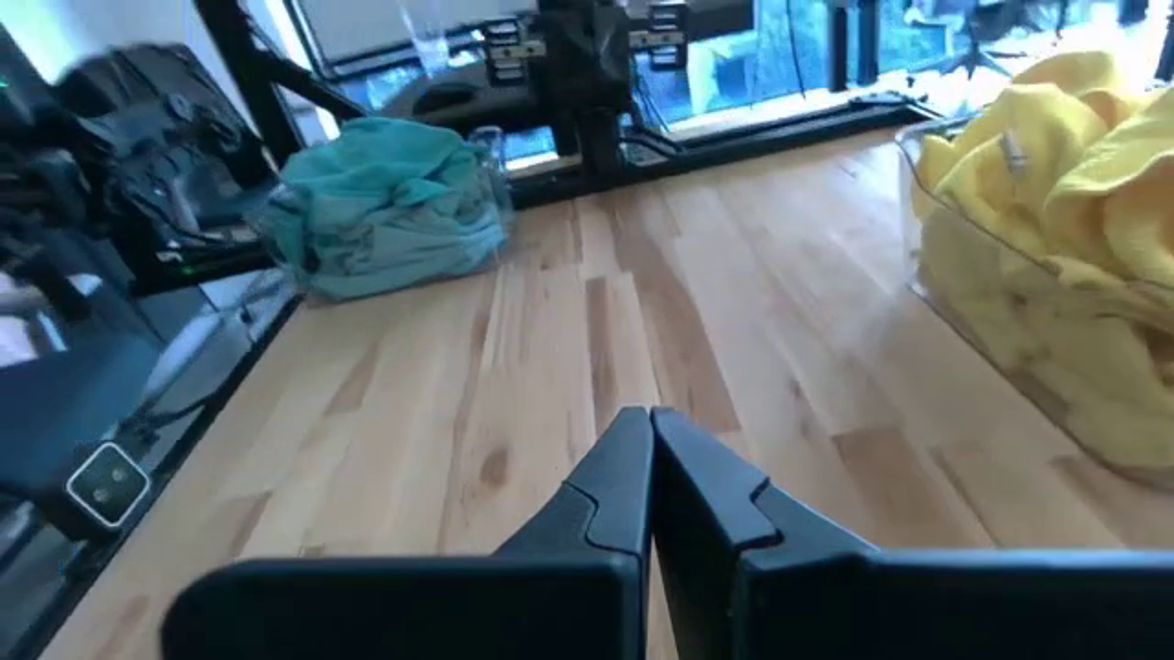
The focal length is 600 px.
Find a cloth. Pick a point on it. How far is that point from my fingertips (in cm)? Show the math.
Where the fingertips would meet: pixel (657, 433), depth ≈ 10.9 cm
Cloth: pixel (386, 220), depth ≈ 57.4 cm
Ahead = object depth - fingertip depth = 57.4 - 10.9 = 46.5 cm
Right of the fingertips ≈ -21.7 cm
Down from the fingertips ≈ -12.6 cm
Total distance = sqrt(ahead^2 + right^2 + down^2) = sqrt(46.5^2 + (-21.7)^2 + (-12.6)^2) = 52.8 cm
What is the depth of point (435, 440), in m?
0.40
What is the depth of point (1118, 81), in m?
0.32
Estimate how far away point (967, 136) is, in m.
0.39
